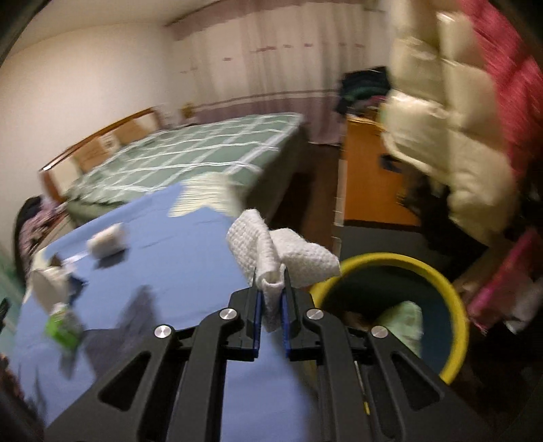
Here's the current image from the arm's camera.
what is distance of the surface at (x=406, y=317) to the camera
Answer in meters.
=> Approx. 0.27m
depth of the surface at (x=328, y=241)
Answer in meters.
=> Approx. 1.41m
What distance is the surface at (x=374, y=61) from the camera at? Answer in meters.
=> Approx. 1.81m
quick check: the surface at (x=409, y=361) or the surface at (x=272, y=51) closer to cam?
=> The surface at (x=409, y=361)
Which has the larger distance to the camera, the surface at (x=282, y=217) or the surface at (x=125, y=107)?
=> The surface at (x=125, y=107)
